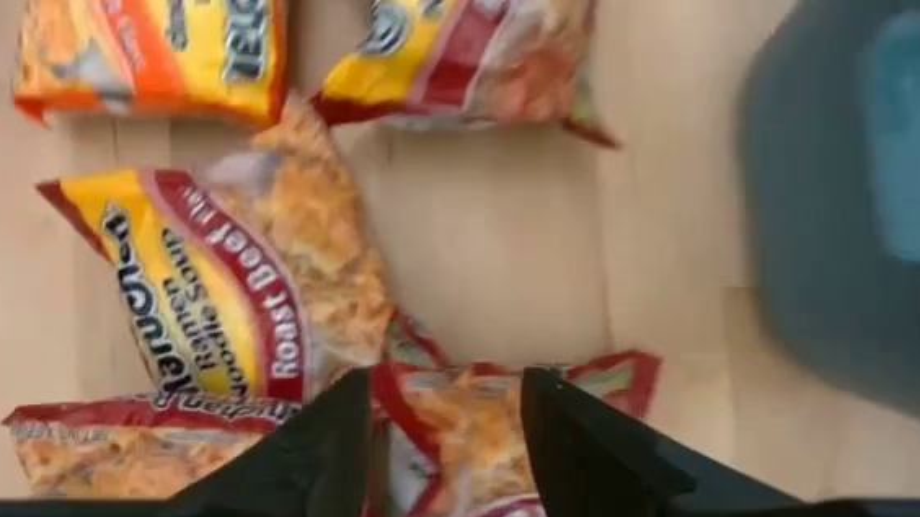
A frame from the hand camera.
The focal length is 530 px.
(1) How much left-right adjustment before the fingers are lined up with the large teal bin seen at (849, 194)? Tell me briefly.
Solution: 14 centimetres to the right.
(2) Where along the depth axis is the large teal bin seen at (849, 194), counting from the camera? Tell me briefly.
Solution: Maybe 18 centimetres.
